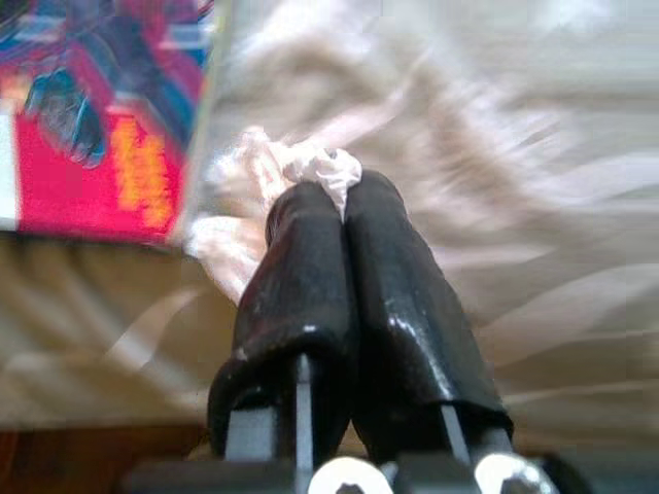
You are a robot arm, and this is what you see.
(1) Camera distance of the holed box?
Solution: I can't see the holed box here.
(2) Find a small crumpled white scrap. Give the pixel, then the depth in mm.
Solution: (310, 165), 109 mm
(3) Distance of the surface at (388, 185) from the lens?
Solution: 111 mm
